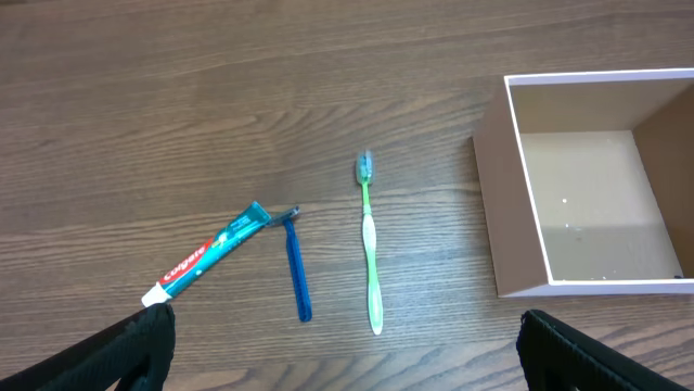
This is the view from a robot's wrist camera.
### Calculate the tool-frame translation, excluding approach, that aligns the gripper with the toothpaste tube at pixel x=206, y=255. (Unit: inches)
Move 5.6 inches to the left and 5.5 inches down.

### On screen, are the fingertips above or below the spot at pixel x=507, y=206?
The fingertips appear below the spot at pixel x=507, y=206 in the picture.

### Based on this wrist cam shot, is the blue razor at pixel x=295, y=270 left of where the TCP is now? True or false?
True.

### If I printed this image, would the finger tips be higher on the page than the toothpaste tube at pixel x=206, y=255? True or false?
False.

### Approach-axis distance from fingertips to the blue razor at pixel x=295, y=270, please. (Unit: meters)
The blue razor at pixel x=295, y=270 is 0.218 meters ahead.

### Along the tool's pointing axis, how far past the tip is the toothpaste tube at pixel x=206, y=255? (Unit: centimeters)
22.2 centimeters in the pointing direction.

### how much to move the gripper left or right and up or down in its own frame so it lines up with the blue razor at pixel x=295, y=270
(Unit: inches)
The alignment correction needed for the blue razor at pixel x=295, y=270 in the end effector's frame is 2.1 inches to the left and 6.1 inches down.

